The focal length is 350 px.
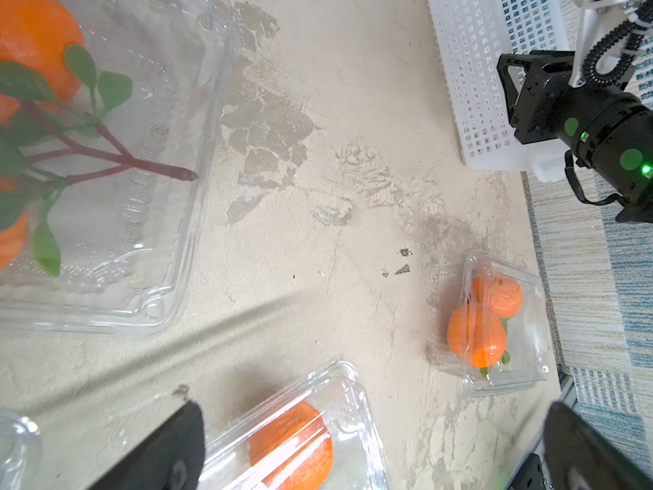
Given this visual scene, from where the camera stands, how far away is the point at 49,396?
199 millimetres

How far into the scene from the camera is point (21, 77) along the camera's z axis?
165 mm

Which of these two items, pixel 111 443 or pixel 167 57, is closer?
pixel 111 443

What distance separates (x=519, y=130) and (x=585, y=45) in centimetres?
8.0

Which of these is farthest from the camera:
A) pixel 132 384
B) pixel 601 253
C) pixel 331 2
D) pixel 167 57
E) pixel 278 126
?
pixel 601 253

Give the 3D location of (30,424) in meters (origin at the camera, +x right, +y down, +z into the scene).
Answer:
(-0.139, 0.079, 0.195)

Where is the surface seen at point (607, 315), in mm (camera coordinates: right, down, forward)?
(501, 118, 557)

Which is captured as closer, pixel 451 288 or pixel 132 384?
pixel 132 384

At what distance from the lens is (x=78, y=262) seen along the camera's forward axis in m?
0.21

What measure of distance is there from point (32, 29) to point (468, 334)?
383 mm

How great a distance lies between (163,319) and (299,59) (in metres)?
0.23

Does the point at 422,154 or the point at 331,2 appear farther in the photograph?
the point at 422,154

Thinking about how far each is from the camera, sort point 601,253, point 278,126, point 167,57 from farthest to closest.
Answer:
point 601,253 → point 278,126 → point 167,57

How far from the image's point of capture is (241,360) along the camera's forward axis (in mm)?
257

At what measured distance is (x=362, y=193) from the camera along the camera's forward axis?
1.110 feet

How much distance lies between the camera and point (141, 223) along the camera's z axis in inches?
8.98

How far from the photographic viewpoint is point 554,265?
2.011 feet

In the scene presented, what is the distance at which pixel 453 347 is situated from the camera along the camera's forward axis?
1.230 feet

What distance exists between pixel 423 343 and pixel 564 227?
420mm

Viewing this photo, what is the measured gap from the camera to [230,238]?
259 millimetres

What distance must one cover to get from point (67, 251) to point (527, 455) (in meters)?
0.58

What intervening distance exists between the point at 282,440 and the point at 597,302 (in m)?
0.61

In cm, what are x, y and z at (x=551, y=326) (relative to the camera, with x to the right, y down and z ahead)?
(44.8, 15.1, 64.0)
